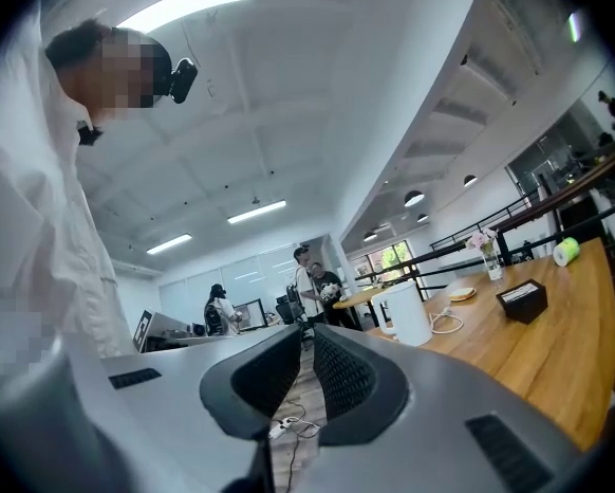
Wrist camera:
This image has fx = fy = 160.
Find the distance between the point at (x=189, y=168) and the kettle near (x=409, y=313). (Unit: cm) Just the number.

363.3

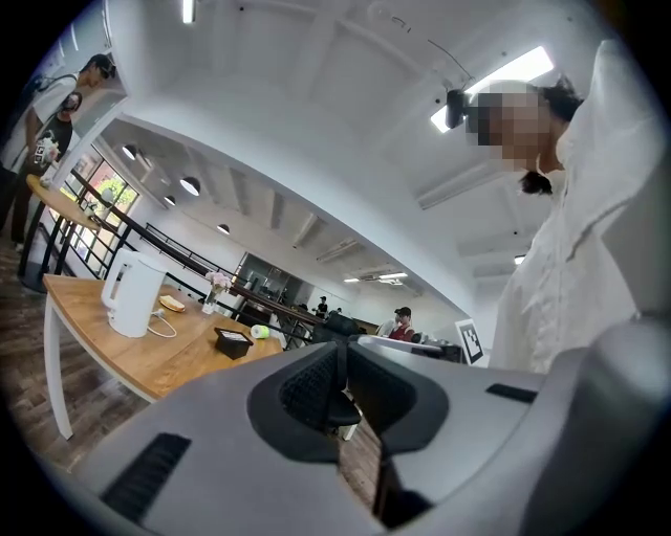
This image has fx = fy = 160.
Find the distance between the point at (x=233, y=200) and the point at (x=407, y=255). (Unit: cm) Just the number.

648.5

